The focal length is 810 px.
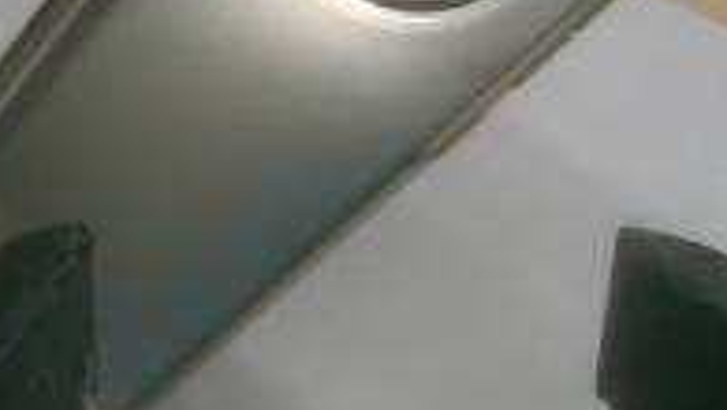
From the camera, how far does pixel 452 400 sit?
0.225m

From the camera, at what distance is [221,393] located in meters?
0.217

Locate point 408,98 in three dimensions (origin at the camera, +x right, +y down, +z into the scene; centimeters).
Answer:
(0.7, -1.8, 14.2)

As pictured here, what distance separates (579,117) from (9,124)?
0.751 ft

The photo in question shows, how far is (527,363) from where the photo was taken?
0.780 feet

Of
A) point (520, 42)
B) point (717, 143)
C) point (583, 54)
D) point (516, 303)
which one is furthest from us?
point (583, 54)

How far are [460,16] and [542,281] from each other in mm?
142

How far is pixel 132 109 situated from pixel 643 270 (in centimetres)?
10.8

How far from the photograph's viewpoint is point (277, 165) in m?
0.151

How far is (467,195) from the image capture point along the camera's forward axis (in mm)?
291

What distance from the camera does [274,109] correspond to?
151 millimetres

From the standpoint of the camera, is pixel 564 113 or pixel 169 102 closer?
pixel 169 102

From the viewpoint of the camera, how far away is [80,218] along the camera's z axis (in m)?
0.170

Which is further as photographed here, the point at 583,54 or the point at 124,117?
the point at 583,54

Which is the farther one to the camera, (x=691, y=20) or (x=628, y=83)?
(x=691, y=20)

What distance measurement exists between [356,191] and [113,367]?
69 mm

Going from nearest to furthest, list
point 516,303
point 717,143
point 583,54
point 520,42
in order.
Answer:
1. point 520,42
2. point 516,303
3. point 717,143
4. point 583,54

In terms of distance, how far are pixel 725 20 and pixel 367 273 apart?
29.3 cm

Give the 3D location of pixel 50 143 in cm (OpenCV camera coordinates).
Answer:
(-6.8, -1.3, 17.1)

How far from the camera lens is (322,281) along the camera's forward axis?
25.2cm

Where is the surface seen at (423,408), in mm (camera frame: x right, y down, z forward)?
(16, 55, 222)

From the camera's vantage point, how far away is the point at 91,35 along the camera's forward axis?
0.544 ft
